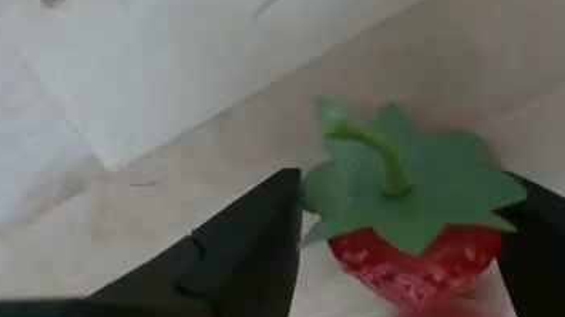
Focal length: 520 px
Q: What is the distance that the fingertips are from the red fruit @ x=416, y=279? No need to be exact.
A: 0.02 m
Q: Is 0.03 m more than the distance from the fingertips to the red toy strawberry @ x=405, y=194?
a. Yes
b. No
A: a
